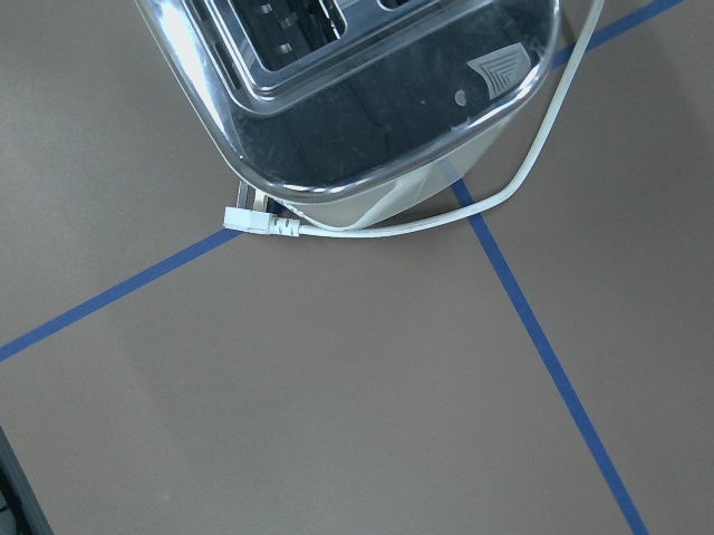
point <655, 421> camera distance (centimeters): 37.2
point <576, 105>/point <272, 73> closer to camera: point <272, 73>
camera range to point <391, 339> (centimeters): 38.3
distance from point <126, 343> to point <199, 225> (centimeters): 10.6
